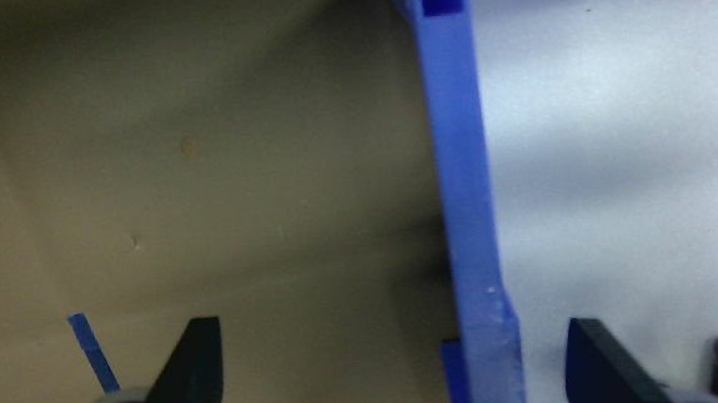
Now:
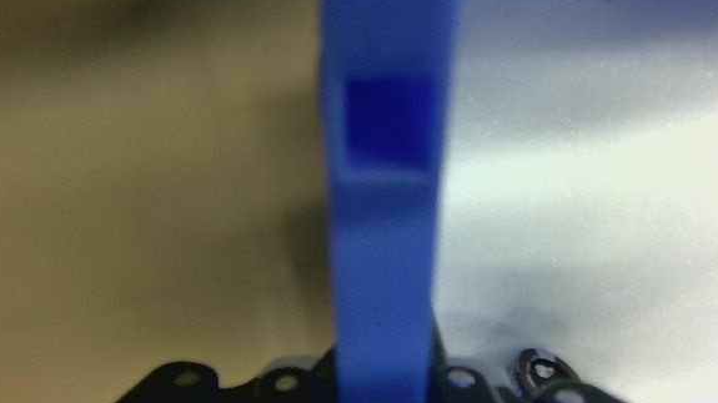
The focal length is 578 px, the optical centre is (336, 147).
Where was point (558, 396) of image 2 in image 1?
on the gripper
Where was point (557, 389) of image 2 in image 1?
on the gripper
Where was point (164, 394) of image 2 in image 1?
on the gripper
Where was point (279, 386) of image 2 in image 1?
on the gripper
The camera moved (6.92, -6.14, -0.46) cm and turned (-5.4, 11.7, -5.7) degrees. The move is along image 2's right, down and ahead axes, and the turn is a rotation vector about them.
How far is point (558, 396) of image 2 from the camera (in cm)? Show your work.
Match in image 1: it moves with the camera, so can't triangulate
Depth by eye ~ 10.4 cm
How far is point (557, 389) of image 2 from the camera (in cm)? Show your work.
Match in image 1: it moves with the camera, so can't triangulate
Depth by eye ~ 10.6 cm
